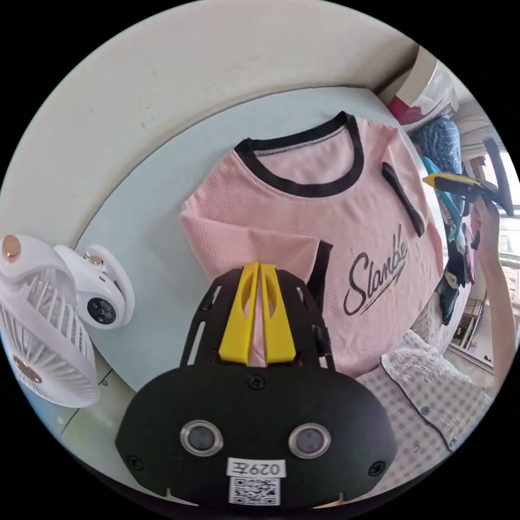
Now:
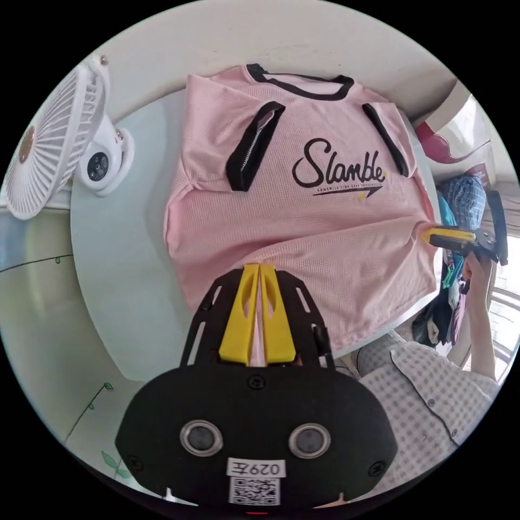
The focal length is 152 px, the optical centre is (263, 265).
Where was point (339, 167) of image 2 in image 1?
[376, 274]
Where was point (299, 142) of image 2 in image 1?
[343, 275]
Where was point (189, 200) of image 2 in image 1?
hidden
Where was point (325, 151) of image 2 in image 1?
[364, 268]
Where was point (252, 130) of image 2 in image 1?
hidden
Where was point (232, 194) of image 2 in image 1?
hidden
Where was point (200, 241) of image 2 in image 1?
hidden
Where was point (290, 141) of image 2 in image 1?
[336, 280]
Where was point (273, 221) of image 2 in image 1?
[337, 347]
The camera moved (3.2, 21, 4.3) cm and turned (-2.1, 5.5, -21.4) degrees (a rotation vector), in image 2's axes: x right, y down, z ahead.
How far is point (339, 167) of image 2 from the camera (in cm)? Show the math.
Same point in image 1: (376, 274)
Lens distortion: too large to triangulate
Depth by eye ≈ 17.6 cm
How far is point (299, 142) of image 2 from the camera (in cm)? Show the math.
Same point in image 1: (343, 275)
Lens distortion: too large to triangulate
Depth by eye ≈ 16.2 cm
